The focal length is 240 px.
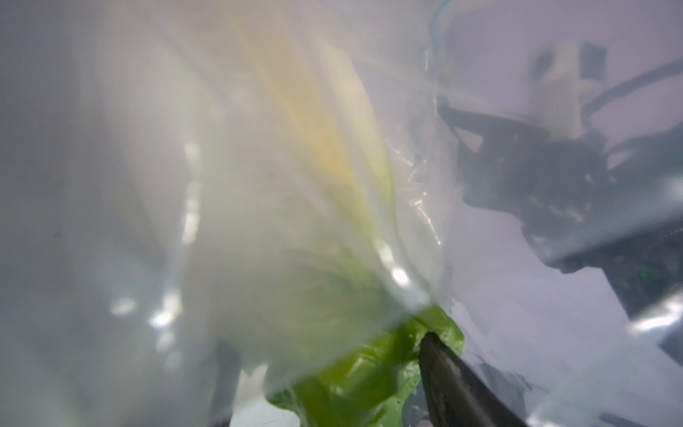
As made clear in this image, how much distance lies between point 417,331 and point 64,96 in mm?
146

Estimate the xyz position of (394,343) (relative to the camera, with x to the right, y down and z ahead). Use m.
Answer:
(0.022, 0.046, 0.089)

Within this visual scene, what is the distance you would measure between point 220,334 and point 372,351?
0.277 feet

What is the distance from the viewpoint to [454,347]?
0.09m

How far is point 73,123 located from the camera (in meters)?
0.08

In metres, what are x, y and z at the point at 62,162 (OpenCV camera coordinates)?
(-0.094, -0.016, 0.082)

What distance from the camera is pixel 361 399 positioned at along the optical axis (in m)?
0.09

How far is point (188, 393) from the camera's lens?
0.07 meters

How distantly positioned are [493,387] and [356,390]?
14.94 inches

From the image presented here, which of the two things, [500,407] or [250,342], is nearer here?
[500,407]

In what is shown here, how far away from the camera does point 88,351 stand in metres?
0.09

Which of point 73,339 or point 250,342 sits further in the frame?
point 250,342

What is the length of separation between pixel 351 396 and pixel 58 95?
139mm

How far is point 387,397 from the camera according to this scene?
0.289ft

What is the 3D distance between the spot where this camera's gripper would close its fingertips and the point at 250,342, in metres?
0.06

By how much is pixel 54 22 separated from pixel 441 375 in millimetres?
166

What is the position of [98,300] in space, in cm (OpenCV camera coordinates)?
(-8.9, 3.2, 9.0)

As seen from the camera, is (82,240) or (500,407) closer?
(500,407)

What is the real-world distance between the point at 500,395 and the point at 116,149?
1.569 ft

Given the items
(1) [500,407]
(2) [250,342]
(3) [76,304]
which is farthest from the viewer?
(2) [250,342]

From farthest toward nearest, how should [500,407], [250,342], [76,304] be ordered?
[250,342]
[76,304]
[500,407]

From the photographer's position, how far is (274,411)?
0.16 m

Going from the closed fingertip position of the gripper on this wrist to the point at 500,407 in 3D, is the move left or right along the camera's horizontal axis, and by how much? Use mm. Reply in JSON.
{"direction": "right", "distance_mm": 42}

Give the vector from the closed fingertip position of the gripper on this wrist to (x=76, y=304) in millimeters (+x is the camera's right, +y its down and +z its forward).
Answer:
(-93, -19, -10)

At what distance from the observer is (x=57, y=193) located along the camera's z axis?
0.08m

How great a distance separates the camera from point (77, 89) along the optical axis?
0.08 meters
